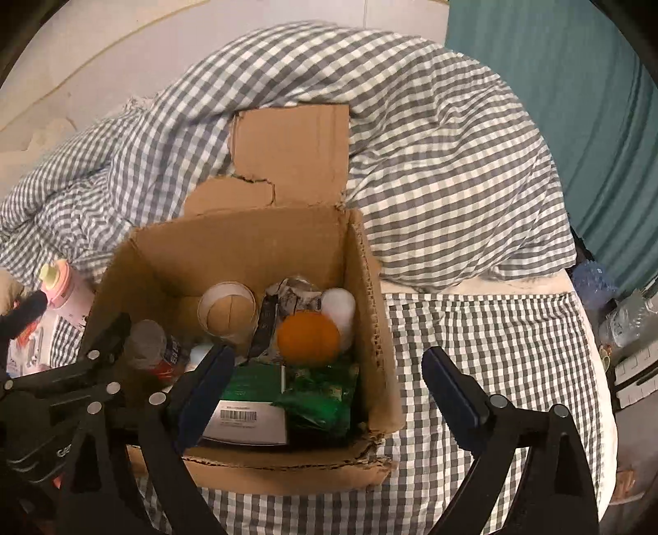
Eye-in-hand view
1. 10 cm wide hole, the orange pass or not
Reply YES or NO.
YES
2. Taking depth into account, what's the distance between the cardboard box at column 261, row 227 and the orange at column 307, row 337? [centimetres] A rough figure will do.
13
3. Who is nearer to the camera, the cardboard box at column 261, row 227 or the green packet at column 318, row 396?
green packet
